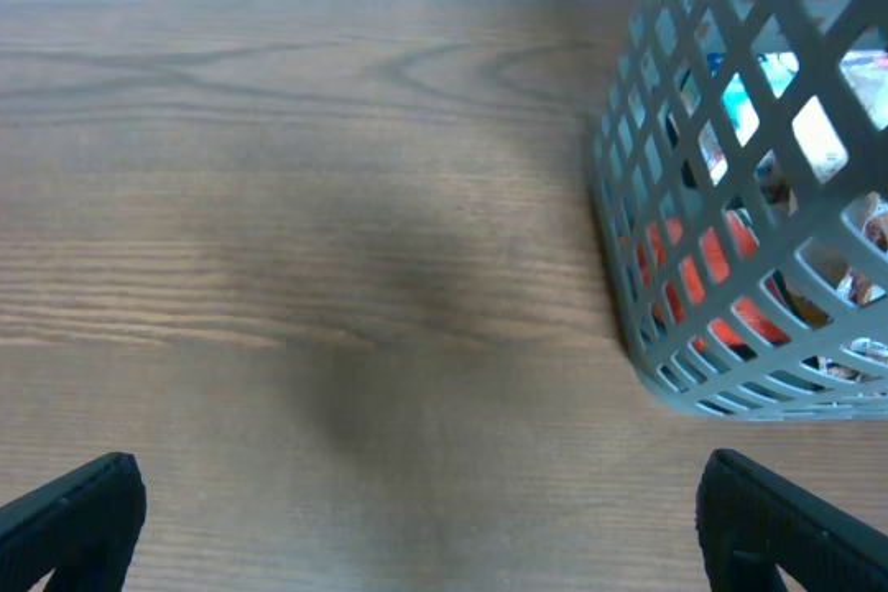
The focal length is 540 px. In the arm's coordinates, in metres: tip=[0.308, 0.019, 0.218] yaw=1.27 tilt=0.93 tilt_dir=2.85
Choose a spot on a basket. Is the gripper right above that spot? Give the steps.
Basket: at (755, 196)
Spot straight below the gripper: (392, 543)
Error right in the image ≈ 0.127 m
Error up in the image ≈ 0.104 m
Image right, in the arm's axes = (cos(yaw), sin(yaw)) = (cos(1.27), sin(1.27)) = (0.296, 0.955)
Image up, in the arm's axes = (-sin(yaw), cos(yaw)) = (-0.955, 0.296)
Move = error right × image right + error up × image up = 0.127 × (0.296, 0.955) + 0.104 × (-0.955, 0.296) = (-0.062, 0.152) m
Target = tip + move = (0.308, 0.019) + (-0.062, 0.152) = (0.246, 0.171) m
Distance to move = √((-0.062)² + 0.152²) = 0.164 m
Lined up (within 0.02 m)? 0.164 ≥ 0.02, so no
